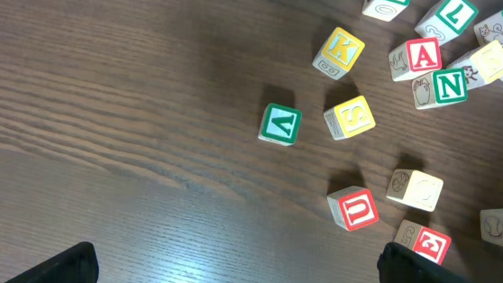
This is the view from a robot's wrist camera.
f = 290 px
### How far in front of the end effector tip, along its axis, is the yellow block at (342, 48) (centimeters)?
20.6

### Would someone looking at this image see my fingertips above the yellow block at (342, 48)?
no

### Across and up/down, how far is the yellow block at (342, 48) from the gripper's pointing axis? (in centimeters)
right by 9.6 and up by 4.5

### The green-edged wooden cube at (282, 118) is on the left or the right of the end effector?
right

